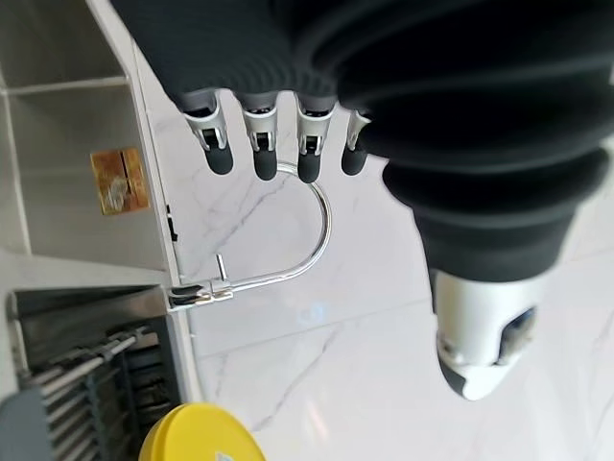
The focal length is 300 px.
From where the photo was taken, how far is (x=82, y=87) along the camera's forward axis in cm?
51.9

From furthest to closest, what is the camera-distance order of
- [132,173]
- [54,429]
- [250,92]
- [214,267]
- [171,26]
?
[214,267], [132,173], [54,429], [250,92], [171,26]

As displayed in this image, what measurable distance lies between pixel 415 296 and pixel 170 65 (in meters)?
0.734

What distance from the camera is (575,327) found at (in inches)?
30.68

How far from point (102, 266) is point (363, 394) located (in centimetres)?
58.8

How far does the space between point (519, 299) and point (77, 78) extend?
2.275 feet

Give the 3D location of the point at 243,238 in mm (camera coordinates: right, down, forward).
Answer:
(-153, -18, 658)

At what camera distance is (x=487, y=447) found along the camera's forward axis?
2.334 feet

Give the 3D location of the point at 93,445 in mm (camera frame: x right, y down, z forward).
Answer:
(-246, 223, 336)

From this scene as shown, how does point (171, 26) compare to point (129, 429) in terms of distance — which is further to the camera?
point (129, 429)

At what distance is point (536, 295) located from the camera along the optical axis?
0.070 metres

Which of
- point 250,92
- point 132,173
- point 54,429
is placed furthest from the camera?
point 132,173

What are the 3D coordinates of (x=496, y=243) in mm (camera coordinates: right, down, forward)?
(37, -1, 60)

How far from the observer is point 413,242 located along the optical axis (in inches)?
29.34

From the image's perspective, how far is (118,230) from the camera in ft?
1.648

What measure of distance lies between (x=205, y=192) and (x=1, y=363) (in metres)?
0.537

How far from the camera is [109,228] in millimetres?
499

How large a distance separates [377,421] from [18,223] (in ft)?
2.488

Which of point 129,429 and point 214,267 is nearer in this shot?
point 129,429

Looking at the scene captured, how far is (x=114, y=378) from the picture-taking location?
1.369 feet

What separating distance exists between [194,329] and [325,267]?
0.307 m

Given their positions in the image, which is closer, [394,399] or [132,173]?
[132,173]

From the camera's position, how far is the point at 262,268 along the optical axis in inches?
25.94
